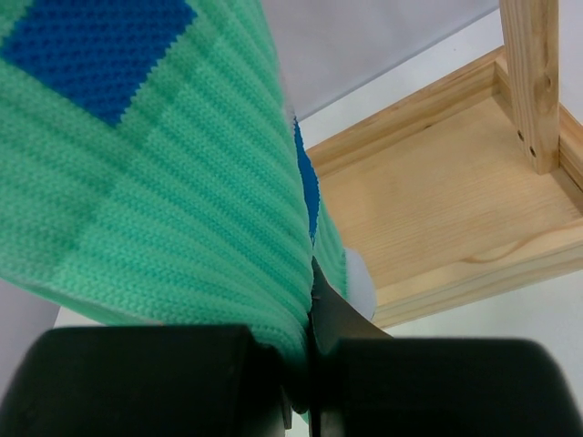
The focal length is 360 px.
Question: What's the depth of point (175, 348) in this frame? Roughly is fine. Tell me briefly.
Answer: The camera sees point (175, 348) at a depth of 3cm.

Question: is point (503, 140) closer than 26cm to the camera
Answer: No

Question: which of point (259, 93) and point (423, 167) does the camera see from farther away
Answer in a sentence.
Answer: Of point (259, 93) and point (423, 167), the one sitting further away is point (423, 167).

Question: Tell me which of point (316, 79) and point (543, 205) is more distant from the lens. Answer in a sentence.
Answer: Of point (316, 79) and point (543, 205), the one sitting further away is point (316, 79).

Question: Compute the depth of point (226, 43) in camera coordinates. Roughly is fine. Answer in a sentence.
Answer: As far as I can tell, point (226, 43) is 6cm from the camera.

